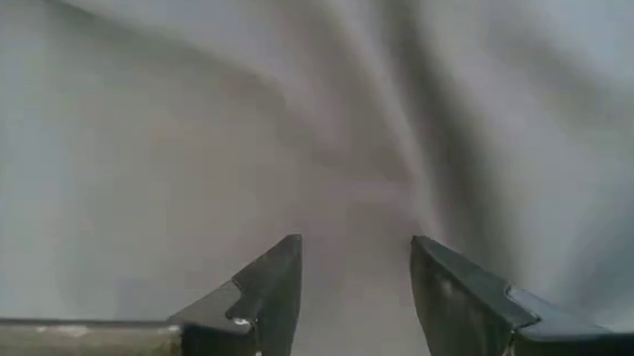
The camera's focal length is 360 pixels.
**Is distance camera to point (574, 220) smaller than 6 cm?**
Nope

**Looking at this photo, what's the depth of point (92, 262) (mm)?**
122 mm

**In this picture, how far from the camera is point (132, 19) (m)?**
0.119 m

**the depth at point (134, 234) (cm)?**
12.1 cm

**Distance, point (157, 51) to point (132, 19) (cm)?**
1.3 cm

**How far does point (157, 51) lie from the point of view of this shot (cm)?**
11.9 cm

